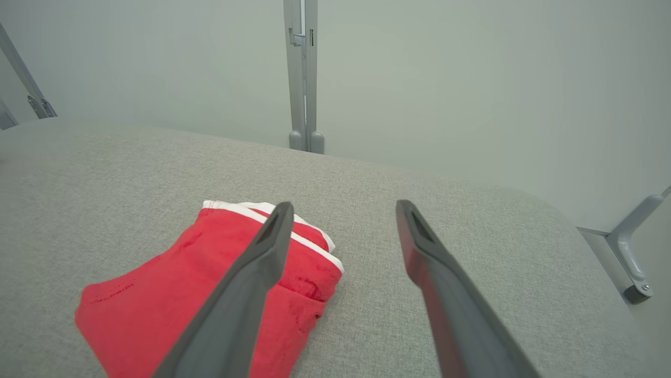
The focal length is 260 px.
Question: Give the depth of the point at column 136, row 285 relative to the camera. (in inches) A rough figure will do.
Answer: Roughly 8 in.

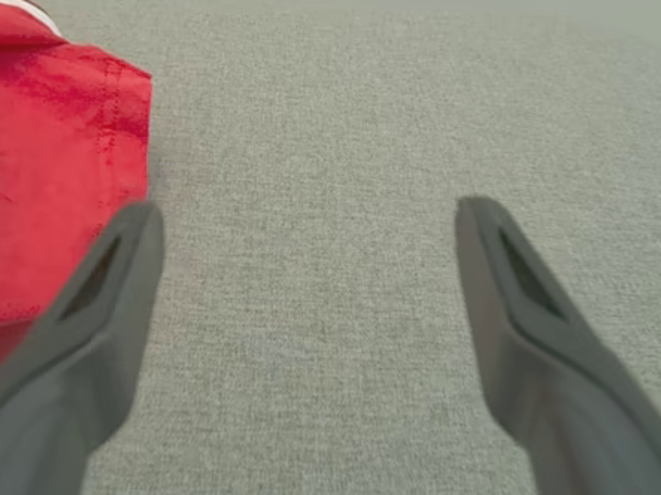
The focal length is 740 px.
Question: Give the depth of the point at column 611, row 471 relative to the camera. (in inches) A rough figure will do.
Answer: Roughly 3 in.

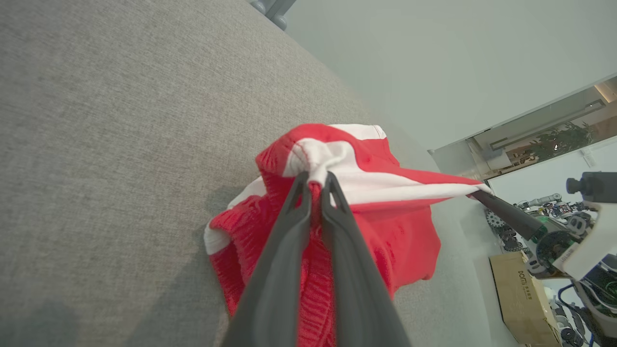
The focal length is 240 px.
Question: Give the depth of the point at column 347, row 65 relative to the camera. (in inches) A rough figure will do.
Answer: Roughly 29 in.

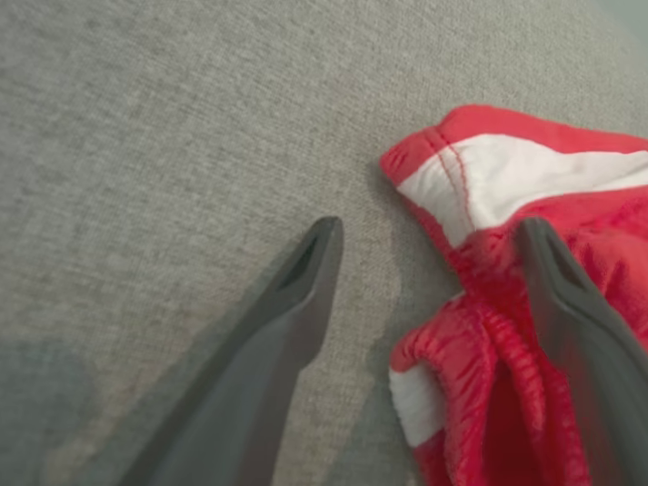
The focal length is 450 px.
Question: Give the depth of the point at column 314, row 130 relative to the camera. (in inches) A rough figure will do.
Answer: Roughly 5 in.

